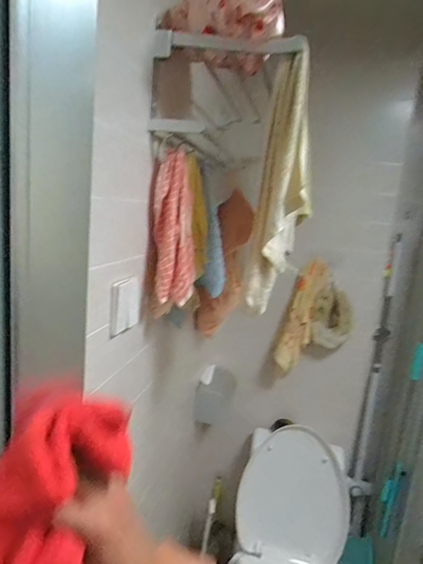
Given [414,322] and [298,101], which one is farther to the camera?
[414,322]

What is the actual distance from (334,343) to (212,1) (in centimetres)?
108.0

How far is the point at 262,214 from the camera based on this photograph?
66.6 cm

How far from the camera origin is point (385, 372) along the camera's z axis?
1.48 metres

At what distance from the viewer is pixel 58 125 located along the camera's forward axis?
0.33 metres

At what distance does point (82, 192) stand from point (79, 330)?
0.14 metres

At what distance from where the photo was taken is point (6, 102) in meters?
0.28

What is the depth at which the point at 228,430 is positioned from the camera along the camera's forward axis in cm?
145.5

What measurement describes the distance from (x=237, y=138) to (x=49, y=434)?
3.481 ft

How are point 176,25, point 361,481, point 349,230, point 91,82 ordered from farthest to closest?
point 361,481
point 349,230
point 176,25
point 91,82

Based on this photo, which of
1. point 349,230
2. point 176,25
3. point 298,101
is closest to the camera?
point 298,101

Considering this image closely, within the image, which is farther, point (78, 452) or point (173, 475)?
point (173, 475)

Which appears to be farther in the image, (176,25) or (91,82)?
(176,25)

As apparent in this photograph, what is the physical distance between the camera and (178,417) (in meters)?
1.51

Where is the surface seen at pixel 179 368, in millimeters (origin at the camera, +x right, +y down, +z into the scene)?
(-117, 315, 1371)

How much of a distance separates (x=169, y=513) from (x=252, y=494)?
0.49m

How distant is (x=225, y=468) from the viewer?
1520 mm

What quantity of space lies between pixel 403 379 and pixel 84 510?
1.46 metres

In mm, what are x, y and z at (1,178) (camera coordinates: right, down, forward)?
(-160, -79, 287)

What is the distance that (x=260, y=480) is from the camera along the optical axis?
128.8 cm

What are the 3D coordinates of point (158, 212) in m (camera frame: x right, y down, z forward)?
(-0.100, -0.132, 0.706)

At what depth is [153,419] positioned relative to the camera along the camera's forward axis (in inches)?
58.35

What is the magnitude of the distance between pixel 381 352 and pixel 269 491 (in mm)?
672
